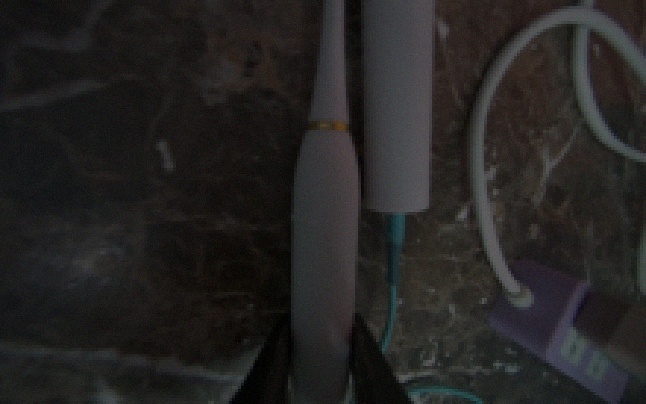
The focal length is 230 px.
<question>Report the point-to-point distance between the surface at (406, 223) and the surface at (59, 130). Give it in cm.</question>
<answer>11.4 centimetres</answer>
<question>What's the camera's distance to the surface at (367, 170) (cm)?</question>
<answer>7.6 centimetres</answer>
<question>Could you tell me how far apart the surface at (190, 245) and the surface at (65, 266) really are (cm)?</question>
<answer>3.1 centimetres</answer>
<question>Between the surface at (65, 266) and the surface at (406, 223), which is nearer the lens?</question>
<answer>the surface at (65, 266)</answer>
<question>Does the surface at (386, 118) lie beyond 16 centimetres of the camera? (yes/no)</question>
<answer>no</answer>
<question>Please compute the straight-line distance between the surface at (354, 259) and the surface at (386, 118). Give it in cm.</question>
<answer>4.3 centimetres</answer>
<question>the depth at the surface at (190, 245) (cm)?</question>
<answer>7.1 centimetres</answer>
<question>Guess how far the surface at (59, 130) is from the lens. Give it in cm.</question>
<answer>5.6 centimetres</answer>
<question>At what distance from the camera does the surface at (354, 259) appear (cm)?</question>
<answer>7.3 centimetres</answer>
